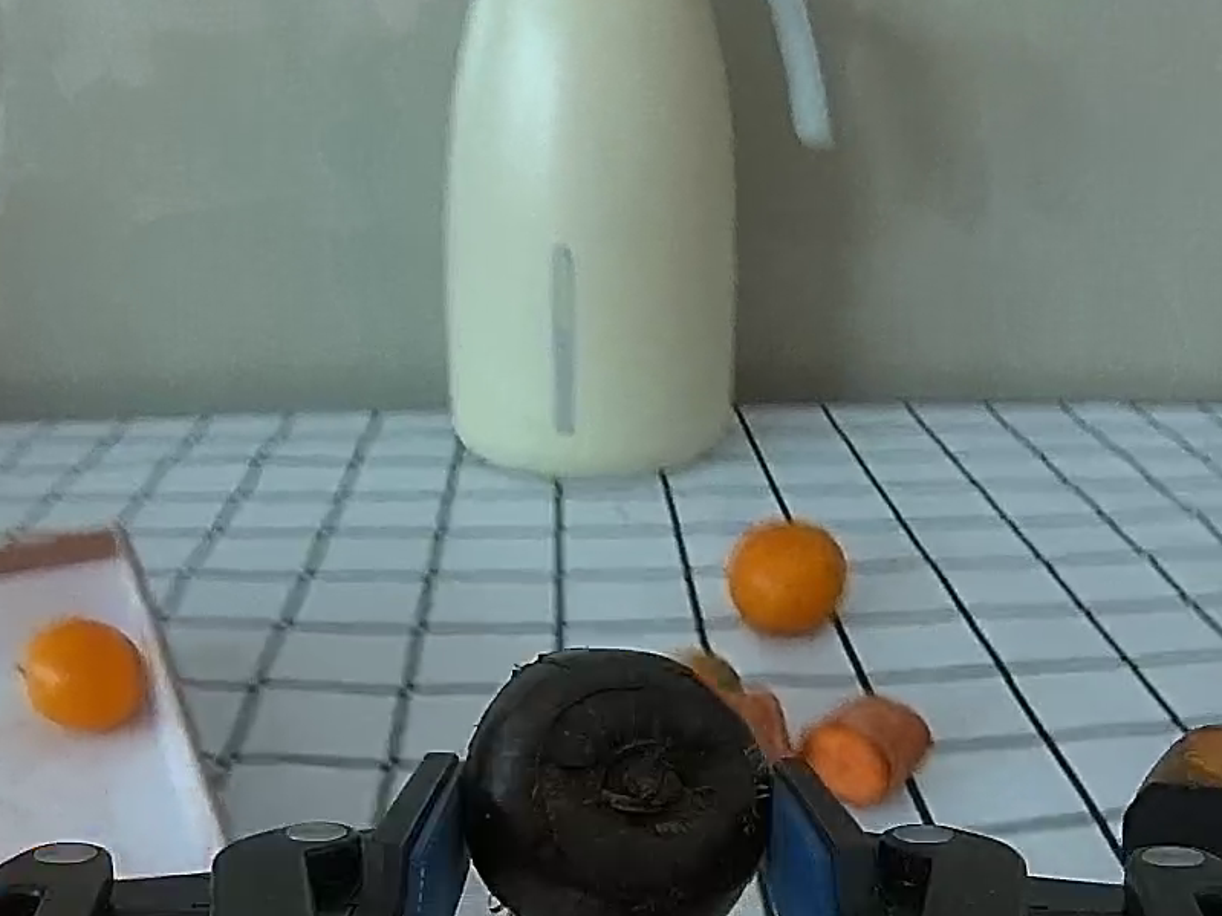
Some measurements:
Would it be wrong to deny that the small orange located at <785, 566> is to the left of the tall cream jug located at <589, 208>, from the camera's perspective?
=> no
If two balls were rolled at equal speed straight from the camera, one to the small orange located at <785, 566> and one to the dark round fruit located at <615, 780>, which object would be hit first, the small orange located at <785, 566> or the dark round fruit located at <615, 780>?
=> the dark round fruit
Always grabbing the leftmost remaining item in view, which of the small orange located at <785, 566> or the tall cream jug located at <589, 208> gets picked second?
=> the small orange
